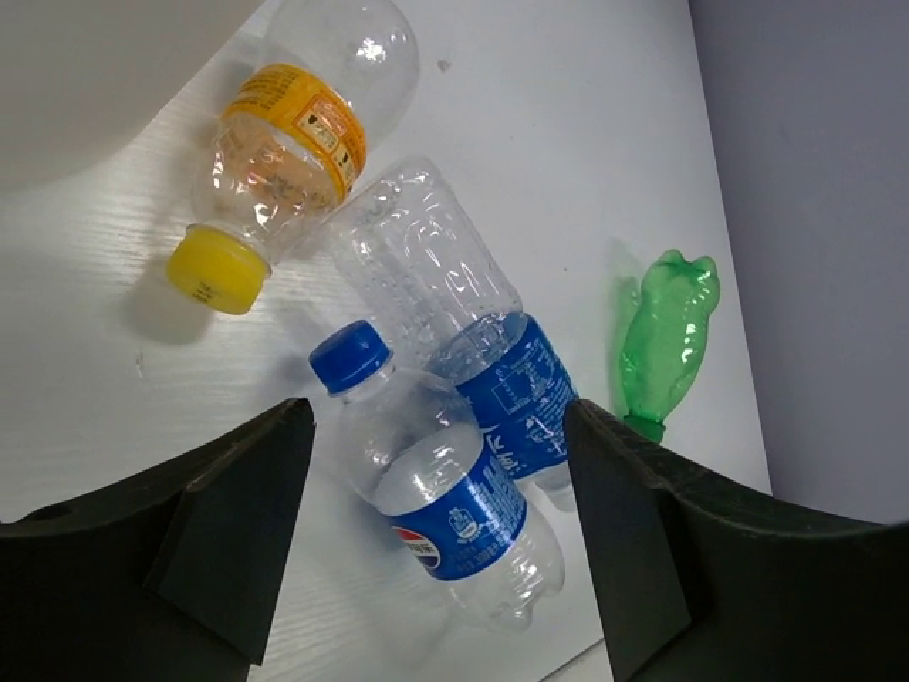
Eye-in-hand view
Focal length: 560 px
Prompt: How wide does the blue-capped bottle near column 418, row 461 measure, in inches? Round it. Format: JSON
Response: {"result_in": 2}

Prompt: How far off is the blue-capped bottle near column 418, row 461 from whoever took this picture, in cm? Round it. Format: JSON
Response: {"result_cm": 23}

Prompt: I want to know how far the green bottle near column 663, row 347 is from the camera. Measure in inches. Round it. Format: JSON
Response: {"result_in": 17}

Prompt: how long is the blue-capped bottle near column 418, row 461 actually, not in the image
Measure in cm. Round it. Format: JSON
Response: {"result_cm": 15}

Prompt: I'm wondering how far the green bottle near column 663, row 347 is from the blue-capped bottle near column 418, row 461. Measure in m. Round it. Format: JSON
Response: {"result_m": 0.27}

